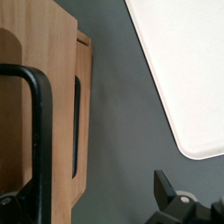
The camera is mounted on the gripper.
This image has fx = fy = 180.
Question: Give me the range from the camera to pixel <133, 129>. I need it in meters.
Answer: 0.375 meters

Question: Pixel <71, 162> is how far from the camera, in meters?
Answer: 0.239 meters

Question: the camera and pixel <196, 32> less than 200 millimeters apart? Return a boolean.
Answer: False

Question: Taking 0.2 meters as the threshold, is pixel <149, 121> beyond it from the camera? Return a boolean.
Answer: True

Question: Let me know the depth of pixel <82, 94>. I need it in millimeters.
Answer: 349 millimeters

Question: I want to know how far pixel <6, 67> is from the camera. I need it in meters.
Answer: 0.121 meters

